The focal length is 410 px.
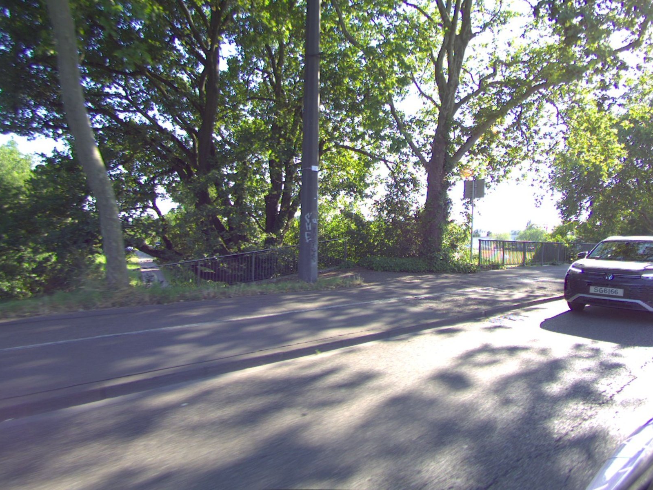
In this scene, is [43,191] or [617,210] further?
[617,210]

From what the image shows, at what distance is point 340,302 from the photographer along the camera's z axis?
26.0 feet

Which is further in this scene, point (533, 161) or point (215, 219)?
point (533, 161)

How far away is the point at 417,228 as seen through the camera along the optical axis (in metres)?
17.6

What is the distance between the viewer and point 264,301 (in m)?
7.58

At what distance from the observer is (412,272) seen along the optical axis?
14.1m

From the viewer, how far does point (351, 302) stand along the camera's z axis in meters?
7.98

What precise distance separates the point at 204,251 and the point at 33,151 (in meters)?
32.2

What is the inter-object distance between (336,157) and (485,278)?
1165 cm

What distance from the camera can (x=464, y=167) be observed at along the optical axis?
1880cm

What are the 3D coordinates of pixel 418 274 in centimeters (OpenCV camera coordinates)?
(299, 93, 1336)

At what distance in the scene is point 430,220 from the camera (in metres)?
15.3

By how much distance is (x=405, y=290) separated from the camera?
9.82 m

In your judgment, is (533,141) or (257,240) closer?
(257,240)

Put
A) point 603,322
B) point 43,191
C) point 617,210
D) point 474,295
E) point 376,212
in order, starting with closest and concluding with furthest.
point 603,322, point 474,295, point 43,191, point 376,212, point 617,210

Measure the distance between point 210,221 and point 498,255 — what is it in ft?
40.2

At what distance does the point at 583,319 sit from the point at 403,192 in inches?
501

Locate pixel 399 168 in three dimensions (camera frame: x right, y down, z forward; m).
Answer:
(3.45, -3.49, 19.27)

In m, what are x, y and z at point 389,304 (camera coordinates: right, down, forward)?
(1.24, 1.12, 8.09)

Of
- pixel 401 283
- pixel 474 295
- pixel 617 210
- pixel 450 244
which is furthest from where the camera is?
pixel 617 210

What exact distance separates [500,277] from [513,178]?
38.3 ft

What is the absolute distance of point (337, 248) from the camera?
1938 centimetres

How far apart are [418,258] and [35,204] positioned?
13400 mm
